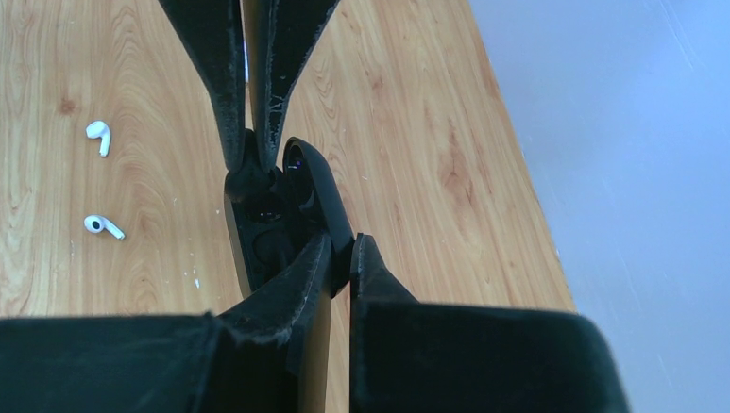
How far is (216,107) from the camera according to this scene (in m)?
0.10

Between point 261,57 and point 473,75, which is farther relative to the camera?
point 473,75

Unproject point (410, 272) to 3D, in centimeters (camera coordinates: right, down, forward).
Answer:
(5.2, 7.5, 47.0)

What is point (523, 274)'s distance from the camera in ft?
1.82

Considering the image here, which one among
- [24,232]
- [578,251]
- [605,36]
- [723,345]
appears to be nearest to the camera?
[24,232]

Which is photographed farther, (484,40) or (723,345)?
(484,40)

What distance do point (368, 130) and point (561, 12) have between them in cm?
33.2

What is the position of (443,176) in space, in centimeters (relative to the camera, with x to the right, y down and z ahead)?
(10.4, -4.0, 54.4)

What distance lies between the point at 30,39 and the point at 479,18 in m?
0.63

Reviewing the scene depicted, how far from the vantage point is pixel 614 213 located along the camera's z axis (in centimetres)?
52.9

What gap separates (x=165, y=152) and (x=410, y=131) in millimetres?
303

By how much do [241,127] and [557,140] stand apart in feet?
1.88

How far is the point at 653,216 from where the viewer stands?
0.49m

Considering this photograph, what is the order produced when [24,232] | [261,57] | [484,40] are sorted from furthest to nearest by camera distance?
1. [484,40]
2. [24,232]
3. [261,57]

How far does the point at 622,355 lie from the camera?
0.53 m

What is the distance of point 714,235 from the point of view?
1.454 feet

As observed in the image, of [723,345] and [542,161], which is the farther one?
[542,161]

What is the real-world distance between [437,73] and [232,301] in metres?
0.44

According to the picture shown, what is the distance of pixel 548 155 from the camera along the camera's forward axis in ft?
1.98

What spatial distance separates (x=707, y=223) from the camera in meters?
0.45

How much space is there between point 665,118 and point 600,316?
0.27m

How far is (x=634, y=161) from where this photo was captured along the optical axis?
50.5 cm

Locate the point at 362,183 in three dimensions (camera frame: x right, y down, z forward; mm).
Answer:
(-4, -28, 479)
